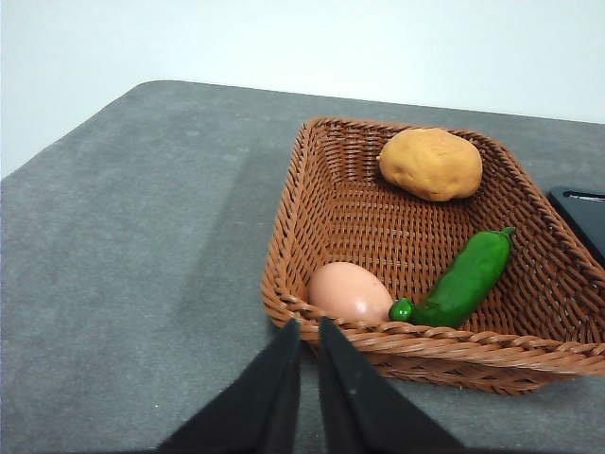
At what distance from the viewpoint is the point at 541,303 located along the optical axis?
27.2cm

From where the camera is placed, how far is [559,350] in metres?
0.200

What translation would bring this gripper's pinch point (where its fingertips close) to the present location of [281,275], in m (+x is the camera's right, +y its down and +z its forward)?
(-0.016, -0.004, 0.102)

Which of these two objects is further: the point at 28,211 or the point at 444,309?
the point at 28,211

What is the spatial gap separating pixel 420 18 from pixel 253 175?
393mm

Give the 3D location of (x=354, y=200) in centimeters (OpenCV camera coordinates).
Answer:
(4.2, -2.6, 40.6)

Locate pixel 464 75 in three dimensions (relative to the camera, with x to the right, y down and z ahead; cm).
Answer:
(24.8, -24.4, 69.0)

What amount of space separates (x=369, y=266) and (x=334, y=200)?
9.8cm

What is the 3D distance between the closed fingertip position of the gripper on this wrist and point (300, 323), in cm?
7.9

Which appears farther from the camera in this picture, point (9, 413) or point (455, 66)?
point (455, 66)

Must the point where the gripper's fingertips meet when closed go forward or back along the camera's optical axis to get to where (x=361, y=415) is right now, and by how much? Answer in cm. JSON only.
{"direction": "back", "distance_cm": 4.9}

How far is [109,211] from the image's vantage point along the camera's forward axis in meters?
0.372

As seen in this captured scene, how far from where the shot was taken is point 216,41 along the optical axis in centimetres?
67.4

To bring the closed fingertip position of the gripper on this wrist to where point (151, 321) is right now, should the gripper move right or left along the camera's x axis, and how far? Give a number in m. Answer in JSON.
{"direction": "left", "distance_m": 0.101}

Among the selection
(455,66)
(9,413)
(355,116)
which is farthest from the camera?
(455,66)

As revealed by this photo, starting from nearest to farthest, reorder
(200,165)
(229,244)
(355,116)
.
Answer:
(229,244) < (200,165) < (355,116)

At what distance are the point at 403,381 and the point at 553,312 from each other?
0.101 m

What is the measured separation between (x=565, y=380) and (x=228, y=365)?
20.3cm

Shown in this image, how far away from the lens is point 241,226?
37.1 centimetres

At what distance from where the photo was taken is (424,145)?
37.4 centimetres

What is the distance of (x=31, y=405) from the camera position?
21.9 cm

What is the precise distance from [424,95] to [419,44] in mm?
80

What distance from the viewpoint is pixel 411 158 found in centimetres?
37.6

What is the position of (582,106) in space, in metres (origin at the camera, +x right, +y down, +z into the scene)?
(0.449, -0.199, 0.708)

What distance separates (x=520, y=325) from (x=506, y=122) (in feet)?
1.613

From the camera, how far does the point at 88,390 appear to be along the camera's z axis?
229mm

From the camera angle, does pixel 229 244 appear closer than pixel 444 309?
No
